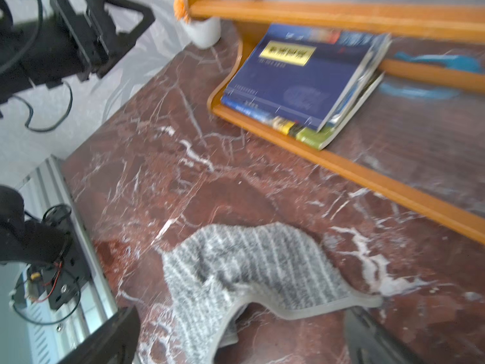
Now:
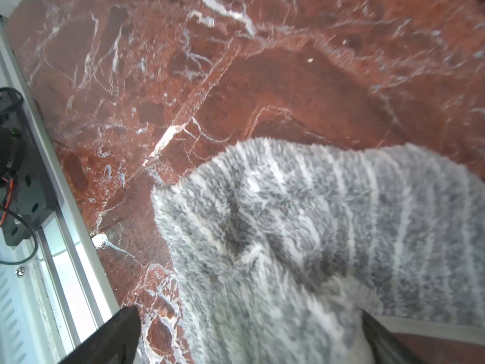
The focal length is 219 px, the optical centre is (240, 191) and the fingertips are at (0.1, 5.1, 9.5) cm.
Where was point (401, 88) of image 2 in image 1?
[278, 194]
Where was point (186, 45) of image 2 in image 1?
[178, 176]
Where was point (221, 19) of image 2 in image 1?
[196, 163]
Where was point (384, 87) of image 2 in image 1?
[271, 194]
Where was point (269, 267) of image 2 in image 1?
[216, 284]
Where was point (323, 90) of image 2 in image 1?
[246, 196]
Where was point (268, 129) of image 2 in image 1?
[221, 217]
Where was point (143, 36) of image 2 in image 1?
[153, 171]
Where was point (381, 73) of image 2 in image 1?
[270, 187]
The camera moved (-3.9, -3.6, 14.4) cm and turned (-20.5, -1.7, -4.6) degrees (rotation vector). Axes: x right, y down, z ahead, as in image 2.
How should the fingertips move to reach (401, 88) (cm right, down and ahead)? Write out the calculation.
In image 1: (278, 194)
Lens distortion: small
Without the rotation = (278, 194) rotated by (20.5, 1.7, 4.6) degrees = (290, 116)
Parallax in x = 290 - 401 = -111 px
Pixels from centre = 290 - 240 = 50 px
Depth = (focal length * move right - pixels from centre * move ahead) / parallax = (219 * (-3.9) - 50 * 14.4) / (-111) = (-854.1 - 720) / (-111) = -1574.1 / (-111) = 14.2 cm
Right of the camera: about 10.5 cm
Down from the camera: about -6.2 cm
Offset = (right, down, depth) - fingertips = (10.5, -6.2, 14.2) - (0.1, 5.1, 9.5) = (10.4, -11.3, 4.7) cm
Would closing now pinch that exact spot? no
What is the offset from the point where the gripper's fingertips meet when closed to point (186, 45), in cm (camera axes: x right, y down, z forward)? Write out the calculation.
In image 1: (178, 176)
Lens distortion: small, but non-square pixels can throw off triangulation
Estimated depth: about 21.1 cm
Right of the camera: about -5.2 cm
Down from the camera: about -13.2 cm
Offset = (right, down, depth) - fingertips = (-5.2, -13.2, 21.1) - (0.1, 5.1, 9.5) = (-5.3, -18.3, 11.6) cm
Would closing now pinch that exact spot? no
